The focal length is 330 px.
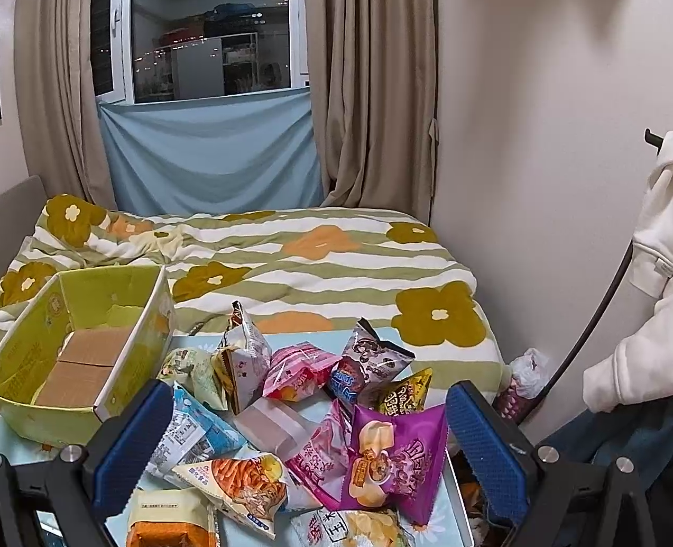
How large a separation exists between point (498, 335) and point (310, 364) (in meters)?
0.92

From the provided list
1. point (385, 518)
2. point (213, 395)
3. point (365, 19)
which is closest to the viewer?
point (385, 518)

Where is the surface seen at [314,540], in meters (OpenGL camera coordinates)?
(-0.014, -0.235, -0.216)

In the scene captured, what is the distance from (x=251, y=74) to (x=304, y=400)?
1.60m

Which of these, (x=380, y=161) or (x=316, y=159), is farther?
(x=316, y=159)

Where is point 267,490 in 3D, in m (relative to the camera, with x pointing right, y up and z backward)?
(-0.060, -0.199, -0.246)

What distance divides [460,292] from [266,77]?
4.538 feet

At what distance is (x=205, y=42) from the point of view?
4.180ft

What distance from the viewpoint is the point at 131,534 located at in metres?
0.19

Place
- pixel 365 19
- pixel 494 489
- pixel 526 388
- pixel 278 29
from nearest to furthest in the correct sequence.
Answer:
pixel 494 489 → pixel 526 388 → pixel 365 19 → pixel 278 29

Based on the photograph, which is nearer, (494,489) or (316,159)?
(494,489)

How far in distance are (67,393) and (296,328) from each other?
564mm

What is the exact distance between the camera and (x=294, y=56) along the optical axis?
1.35 meters

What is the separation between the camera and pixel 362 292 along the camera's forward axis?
3.132ft

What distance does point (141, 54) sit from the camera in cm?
119.6

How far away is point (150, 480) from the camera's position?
0.29 metres

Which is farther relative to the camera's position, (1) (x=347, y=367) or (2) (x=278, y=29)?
(2) (x=278, y=29)

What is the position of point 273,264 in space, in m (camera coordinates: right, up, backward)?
(-0.203, 0.031, -1.041)

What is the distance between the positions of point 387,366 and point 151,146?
1670 millimetres

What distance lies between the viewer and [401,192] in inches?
63.36

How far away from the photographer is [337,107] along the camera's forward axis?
4.202 ft

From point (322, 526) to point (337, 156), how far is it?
1.43 m

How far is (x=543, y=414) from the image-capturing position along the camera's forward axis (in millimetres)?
775
